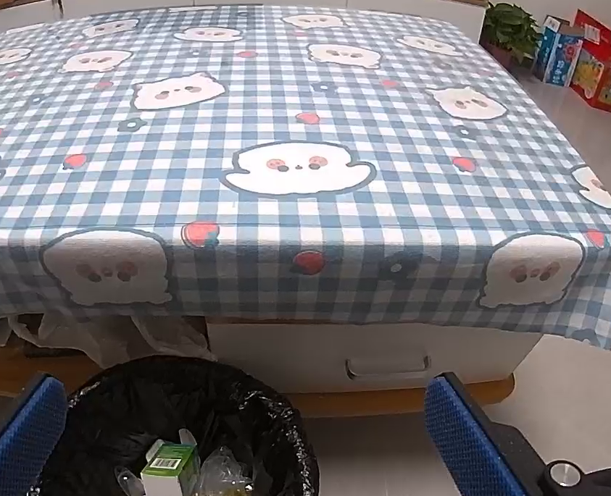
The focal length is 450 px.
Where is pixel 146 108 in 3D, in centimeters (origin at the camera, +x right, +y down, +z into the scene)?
(-16.3, -14.7, 43.0)

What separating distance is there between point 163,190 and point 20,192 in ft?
0.433

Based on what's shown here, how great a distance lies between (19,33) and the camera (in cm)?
64.7

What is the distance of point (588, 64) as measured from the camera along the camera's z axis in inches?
68.33

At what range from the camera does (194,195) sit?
335 millimetres

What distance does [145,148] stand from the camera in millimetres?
378

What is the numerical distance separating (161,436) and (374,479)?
33.5cm

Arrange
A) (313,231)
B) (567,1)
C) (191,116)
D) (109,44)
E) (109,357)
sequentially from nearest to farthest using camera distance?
(313,231) → (191,116) → (109,357) → (109,44) → (567,1)

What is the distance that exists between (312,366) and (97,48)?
53.2 centimetres

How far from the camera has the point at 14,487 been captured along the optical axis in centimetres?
6.7

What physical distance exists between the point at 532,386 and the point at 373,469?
35.9cm

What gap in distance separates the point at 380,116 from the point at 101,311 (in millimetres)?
331

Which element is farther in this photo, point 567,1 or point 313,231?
point 567,1

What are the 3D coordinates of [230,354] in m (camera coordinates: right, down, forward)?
(-0.080, 0.115, 0.469)

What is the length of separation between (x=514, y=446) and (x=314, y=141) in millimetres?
353

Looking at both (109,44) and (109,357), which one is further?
(109,44)

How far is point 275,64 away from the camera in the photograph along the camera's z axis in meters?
0.526

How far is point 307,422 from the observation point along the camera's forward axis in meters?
0.690

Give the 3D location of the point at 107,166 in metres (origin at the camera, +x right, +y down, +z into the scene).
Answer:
(-0.170, -0.071, 0.355)

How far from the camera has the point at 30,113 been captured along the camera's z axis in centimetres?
42.1

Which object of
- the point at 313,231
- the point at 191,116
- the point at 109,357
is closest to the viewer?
the point at 313,231

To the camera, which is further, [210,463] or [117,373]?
[210,463]

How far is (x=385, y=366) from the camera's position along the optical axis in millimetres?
499
